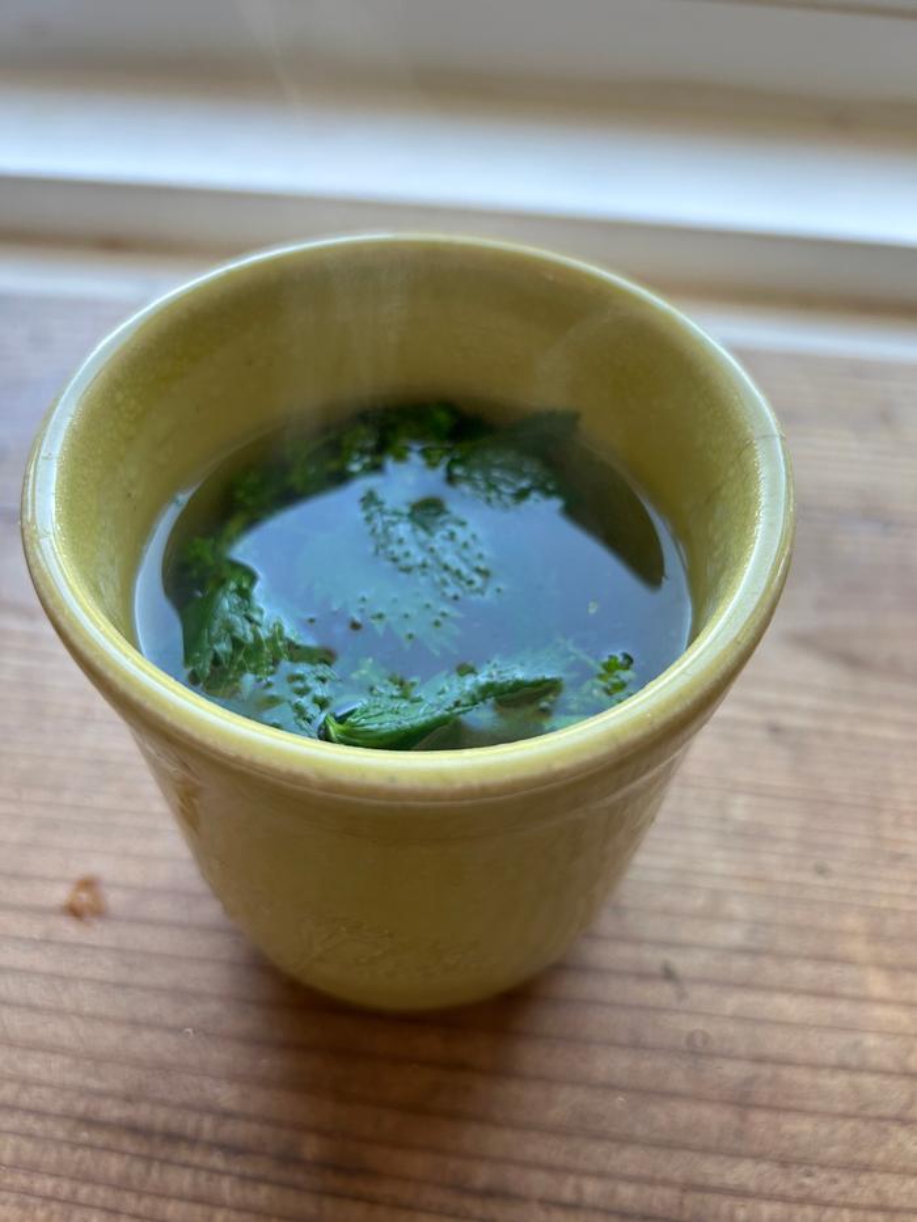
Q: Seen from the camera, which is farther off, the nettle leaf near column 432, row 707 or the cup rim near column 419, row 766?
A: The nettle leaf is the more distant one.
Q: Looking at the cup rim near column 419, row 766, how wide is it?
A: Approximately 8.0 cm.
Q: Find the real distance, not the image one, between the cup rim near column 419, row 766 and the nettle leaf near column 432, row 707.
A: Somewhere around 3.8 cm.
